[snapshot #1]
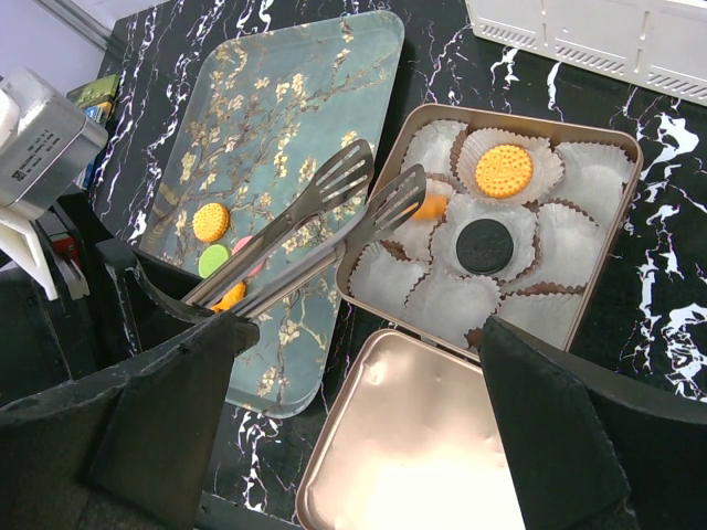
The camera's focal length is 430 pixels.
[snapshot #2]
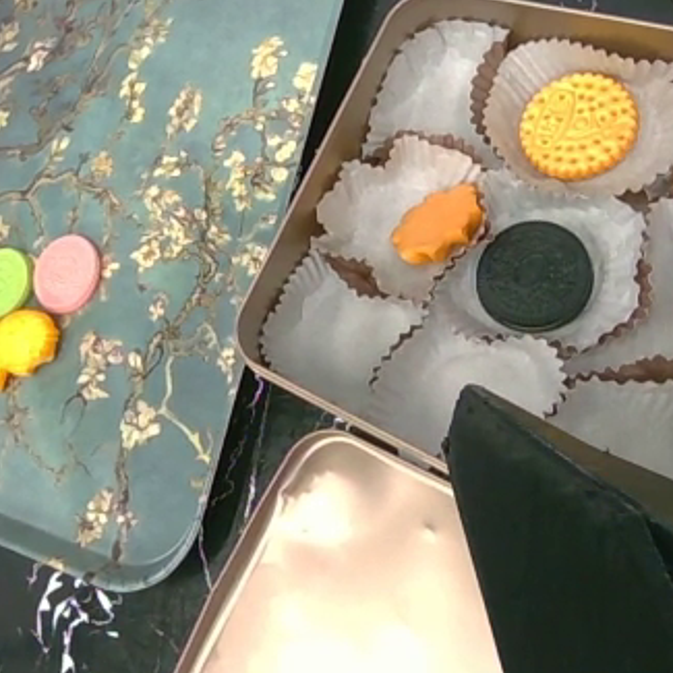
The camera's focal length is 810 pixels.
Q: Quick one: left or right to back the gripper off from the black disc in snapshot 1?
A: left
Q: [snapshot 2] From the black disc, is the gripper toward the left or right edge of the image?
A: left
